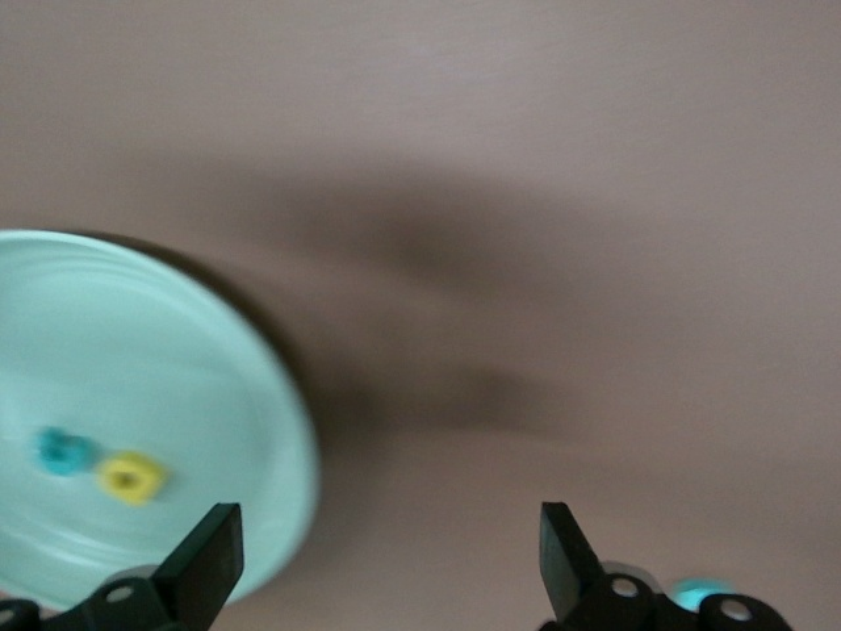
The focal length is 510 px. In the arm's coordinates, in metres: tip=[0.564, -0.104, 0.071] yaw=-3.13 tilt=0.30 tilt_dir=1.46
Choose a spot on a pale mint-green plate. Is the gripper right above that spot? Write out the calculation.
Pale mint-green plate: at (124, 355)
Going straight down, the gripper lands at: (407, 390)
Error right in the picture ≈ -0.129 m
Error up in the picture ≈ 0.020 m
Picture right, in the arm's axes = (cos(yaw), sin(yaw)) = (cos(-3.13), sin(-3.13)) = (-1.000, -0.012)
Picture up, in the arm's axes = (-sin(yaw), cos(yaw)) = (0.012, -1.000)
Move = error right × picture right + error up × picture up = -0.129 × (-1.000, -0.012) + 0.020 × (0.012, -1.000) = (0.129, -0.018) m
New position = tip + move = (0.564, -0.104) + (0.129, -0.018) = (0.693, -0.122) m
Distance to move = √(0.129² + (-0.018)²) = 0.130 m
Lined up (within 0.02 m)? 0.130 ≥ 0.02, so no
